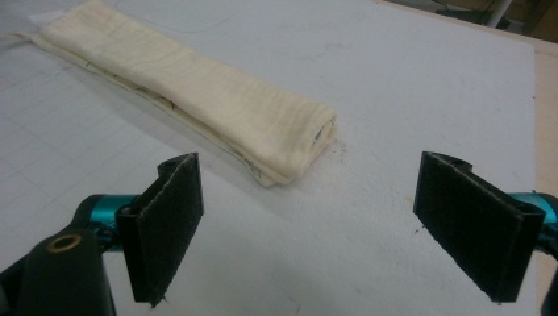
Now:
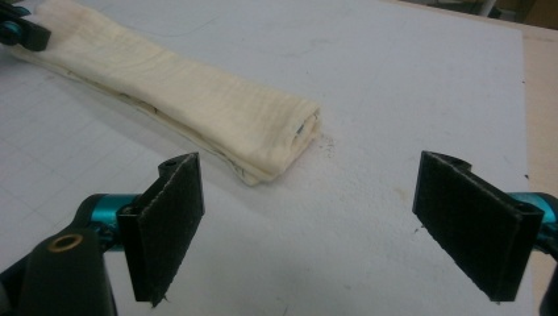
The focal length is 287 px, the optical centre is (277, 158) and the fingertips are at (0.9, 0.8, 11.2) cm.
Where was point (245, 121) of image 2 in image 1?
[263, 124]
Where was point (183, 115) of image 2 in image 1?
[204, 114]
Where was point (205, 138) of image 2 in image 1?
[224, 138]
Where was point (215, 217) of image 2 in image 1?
[230, 216]
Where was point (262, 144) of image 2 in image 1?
[280, 147]
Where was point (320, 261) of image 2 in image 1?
[332, 264]
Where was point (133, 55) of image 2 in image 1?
[152, 50]
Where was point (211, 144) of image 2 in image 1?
[229, 143]
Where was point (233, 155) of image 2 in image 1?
[252, 156]
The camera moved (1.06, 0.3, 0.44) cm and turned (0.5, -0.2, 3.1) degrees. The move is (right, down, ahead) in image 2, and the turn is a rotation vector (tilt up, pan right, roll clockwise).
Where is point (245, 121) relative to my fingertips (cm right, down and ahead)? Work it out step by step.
Match in image 1: (263, 124)
Lens distortion: small
Corrected for the turn = (263, 124) rotated by (-0.5, 0.2, -3.1) degrees = (262, 127)
Parallax in x = 262 - 245 = 17 px
Pixels from centre = 262 - 277 = -15 px
Depth = (focal length · move right - pixels from centre · move ahead) / parallax = (287 · 1.06 - (-15) · 0.44) / 17 = (304.22 - (-6.6)) / 17 = 310.82 / 17 = 18.3 cm
Right of the camera = (x - centre x) · depth / focal length = (245 - 277) · 18.3 / 287 = -2.0 cm
Down from the camera = (y - centre y) · depth / focal length = (121 - 158) · 18.3 / 287 = -2.4 cm
Offset = (right, down, depth) - fingertips = (-2.0, -2.4, 18.3) - (0.9, 0.8, 11.2) = (-2.9, -3.2, 7.1) cm
Would the fingertips close on that exact spot? no
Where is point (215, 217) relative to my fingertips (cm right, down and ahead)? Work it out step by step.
Match in image 1: (230, 216)
Lens distortion: small
Corrected for the turn = (230, 216) rotated by (-0.5, 0.2, -3.1) degrees = (234, 221)
Parallax in x = 234 - 215 = 19 px
Pixels from centre = 234 - 277 = -43 px
Depth = (focal length · move right - pixels from centre · move ahead) / parallax = (287 · 1.06 - (-43) · 0.44) / 19 = (304.22 - (-18.92)) / 19 = 323.14 / 19 = 17.0 cm
Right of the camera = (x - centre x) · depth / focal length = (215 - 277) · 17.0 / 287 = -3.7 cm
Down from the camera = (y - centre y) · depth / focal length = (217 - 158) · 17.0 / 287 = 3.5 cm
Offset = (right, down, depth) - fingertips = (-3.7, 3.5, 17.0) - (0.9, 0.8, 11.2) = (-4.6, 2.7, 5.8) cm
Would the fingertips close on that exact spot? no
